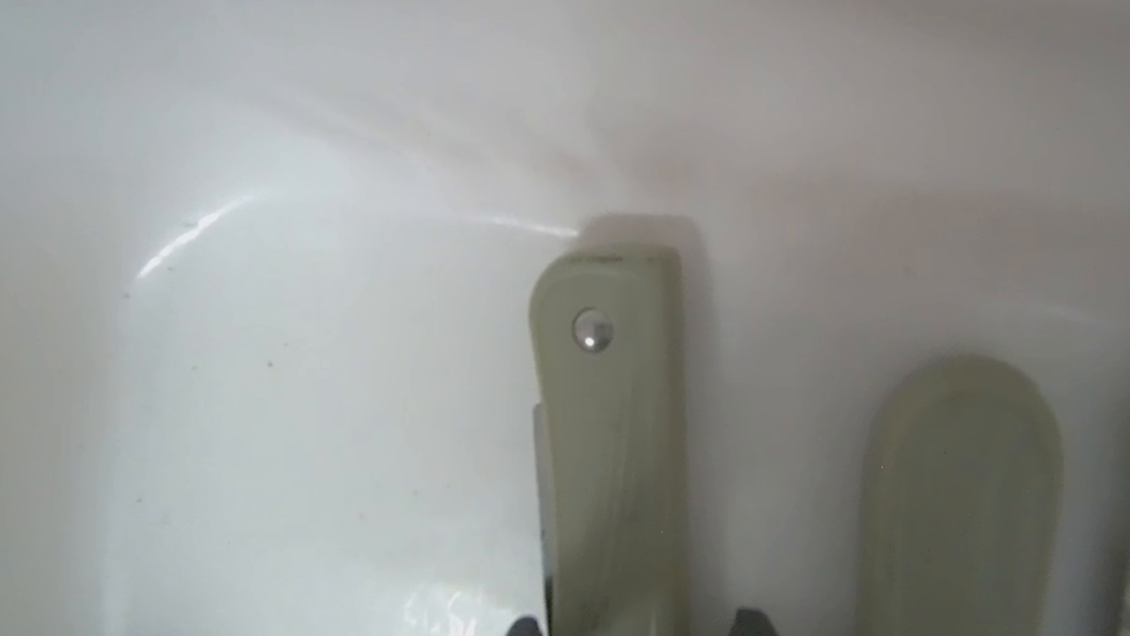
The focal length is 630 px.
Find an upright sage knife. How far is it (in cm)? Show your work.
Location: (615, 437)
Edges: (542, 541), (688, 537)
Size in pixels = √((688 − 542)² + (541 − 537)²) = 146 px
Physical size ≈ 2.1 cm
Depth = focal length × physical size / size in pixels = 630 × 2.1 / 146 = 9.1 cm
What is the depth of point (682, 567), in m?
0.09
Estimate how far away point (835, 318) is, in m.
0.09
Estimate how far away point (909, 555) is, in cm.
8.1
